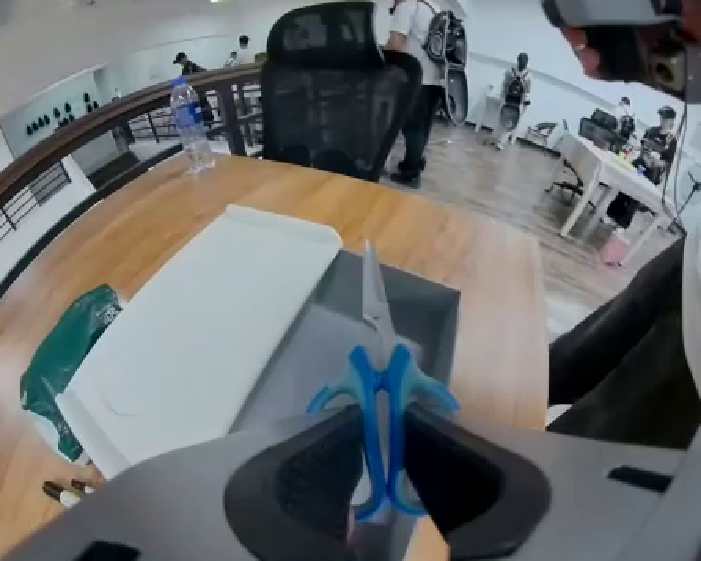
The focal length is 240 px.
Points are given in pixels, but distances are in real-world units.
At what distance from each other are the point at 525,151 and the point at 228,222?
16.920 ft

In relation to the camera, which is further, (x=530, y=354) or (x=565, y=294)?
(x=565, y=294)

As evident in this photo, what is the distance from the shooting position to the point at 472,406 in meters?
0.182

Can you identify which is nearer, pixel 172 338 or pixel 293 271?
pixel 172 338

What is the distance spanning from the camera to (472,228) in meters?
0.370

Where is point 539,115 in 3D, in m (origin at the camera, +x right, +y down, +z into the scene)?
(3.444, -3.237, 3.127)

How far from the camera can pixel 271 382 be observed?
0.199 m

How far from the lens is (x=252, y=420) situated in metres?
0.176

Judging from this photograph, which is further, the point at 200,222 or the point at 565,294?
the point at 565,294

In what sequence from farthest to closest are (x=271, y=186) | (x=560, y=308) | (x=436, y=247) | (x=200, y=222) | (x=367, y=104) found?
(x=560, y=308) → (x=367, y=104) → (x=271, y=186) → (x=200, y=222) → (x=436, y=247)

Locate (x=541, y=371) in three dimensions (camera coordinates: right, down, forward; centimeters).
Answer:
(20.6, 9.9, 19.7)

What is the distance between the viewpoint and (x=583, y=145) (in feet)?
4.734

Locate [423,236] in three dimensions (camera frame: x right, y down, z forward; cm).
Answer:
(11.1, -6.9, 35.0)

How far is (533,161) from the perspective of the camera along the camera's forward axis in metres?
3.045

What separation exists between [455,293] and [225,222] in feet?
0.793

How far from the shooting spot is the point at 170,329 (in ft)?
0.509

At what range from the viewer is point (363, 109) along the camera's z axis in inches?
21.29

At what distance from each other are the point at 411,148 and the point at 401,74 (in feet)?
5.868

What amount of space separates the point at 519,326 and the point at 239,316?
294 millimetres

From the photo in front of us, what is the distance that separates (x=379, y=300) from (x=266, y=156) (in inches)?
32.47

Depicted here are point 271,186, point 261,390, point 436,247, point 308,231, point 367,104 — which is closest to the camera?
point 261,390

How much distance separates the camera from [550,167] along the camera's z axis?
297.2 centimetres

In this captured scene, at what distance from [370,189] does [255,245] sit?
0.301 meters
